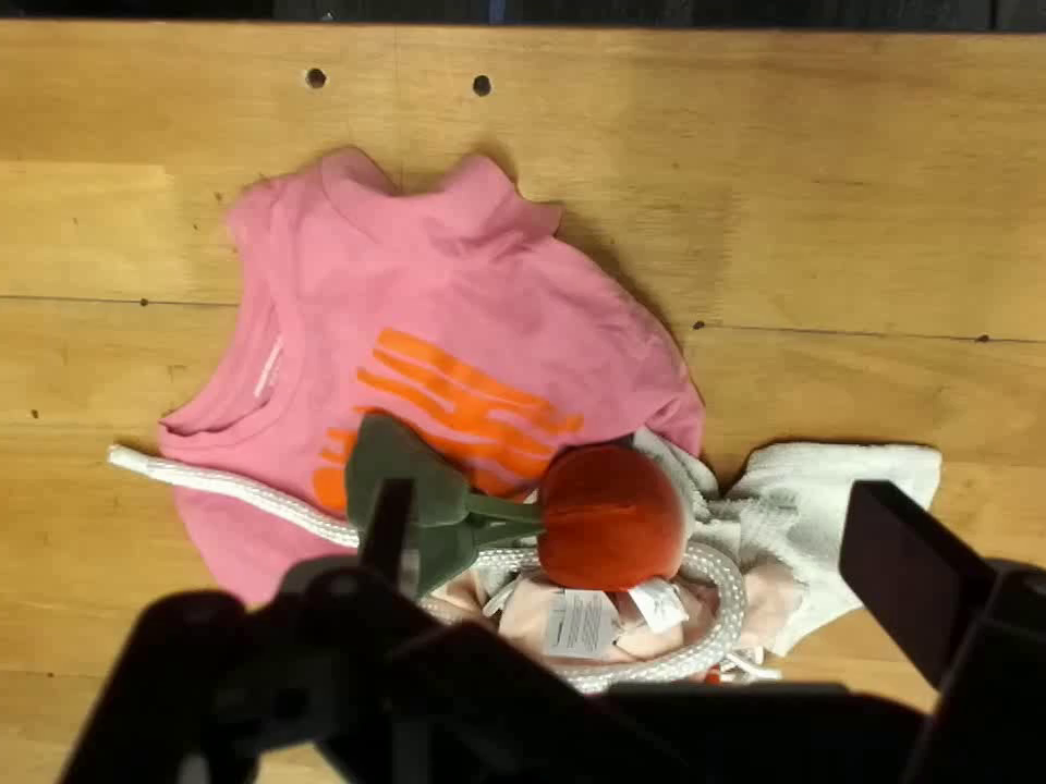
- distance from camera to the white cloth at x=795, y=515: 17.4 in.
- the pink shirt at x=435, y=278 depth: 15.6 in.
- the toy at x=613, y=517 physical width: 2.8 in.
